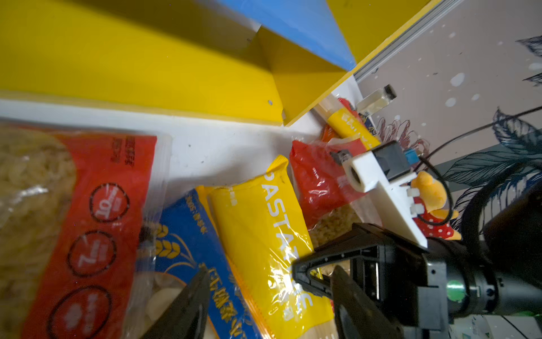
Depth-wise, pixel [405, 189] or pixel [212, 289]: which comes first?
pixel [212, 289]
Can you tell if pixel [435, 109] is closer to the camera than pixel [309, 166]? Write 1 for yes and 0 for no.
0
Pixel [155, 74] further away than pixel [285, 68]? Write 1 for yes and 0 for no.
0
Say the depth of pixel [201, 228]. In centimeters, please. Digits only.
16.2
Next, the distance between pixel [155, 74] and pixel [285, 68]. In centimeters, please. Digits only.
20.7
